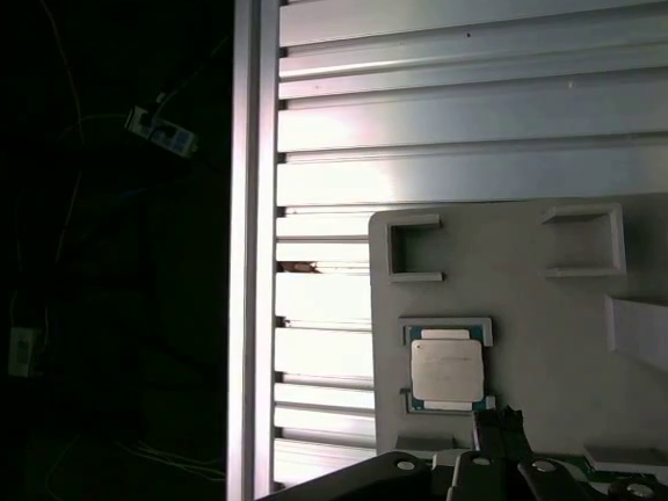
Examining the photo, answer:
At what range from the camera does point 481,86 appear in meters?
0.305

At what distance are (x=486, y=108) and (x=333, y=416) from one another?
0.777ft

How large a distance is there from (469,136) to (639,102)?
100 mm

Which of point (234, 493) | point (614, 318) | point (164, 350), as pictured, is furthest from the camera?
point (164, 350)

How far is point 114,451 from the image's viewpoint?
60.97 inches

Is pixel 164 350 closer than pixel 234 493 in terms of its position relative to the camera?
No

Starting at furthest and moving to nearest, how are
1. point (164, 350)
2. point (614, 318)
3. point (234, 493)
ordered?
point (164, 350), point (234, 493), point (614, 318)

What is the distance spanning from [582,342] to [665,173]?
0.366ft

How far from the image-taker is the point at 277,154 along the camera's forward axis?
343 mm

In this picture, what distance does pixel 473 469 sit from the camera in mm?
107

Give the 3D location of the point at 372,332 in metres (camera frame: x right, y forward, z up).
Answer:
(0.026, 0.313, -0.055)

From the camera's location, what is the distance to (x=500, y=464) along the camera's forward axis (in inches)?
4.31

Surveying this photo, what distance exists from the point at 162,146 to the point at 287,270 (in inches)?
54.28

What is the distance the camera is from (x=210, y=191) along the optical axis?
58.72 inches

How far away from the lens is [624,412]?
27.4cm

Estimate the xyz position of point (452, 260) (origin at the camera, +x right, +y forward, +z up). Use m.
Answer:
(0.078, 0.303, -0.006)

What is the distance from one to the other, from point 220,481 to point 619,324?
1439 millimetres

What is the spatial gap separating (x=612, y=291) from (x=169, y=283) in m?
1.432

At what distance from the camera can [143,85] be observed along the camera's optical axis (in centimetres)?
158.6

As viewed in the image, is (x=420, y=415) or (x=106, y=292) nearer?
(x=420, y=415)

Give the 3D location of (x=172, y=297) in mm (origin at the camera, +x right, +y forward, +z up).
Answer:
(-538, 1510, -156)

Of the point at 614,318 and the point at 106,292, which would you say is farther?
the point at 106,292

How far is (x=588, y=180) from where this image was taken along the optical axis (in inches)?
11.25
